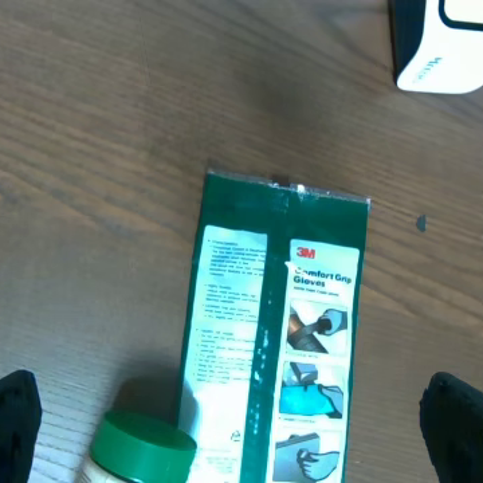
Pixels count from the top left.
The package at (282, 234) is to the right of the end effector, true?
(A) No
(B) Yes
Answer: (B)
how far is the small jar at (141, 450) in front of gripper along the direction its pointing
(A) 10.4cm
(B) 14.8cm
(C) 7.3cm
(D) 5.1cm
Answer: (A)
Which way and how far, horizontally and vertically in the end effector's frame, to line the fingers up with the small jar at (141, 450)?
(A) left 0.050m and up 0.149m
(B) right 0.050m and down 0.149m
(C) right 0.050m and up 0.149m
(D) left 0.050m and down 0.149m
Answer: (D)
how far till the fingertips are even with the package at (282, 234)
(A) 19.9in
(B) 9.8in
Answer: (B)
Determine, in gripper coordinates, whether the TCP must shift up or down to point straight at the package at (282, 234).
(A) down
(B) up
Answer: (A)
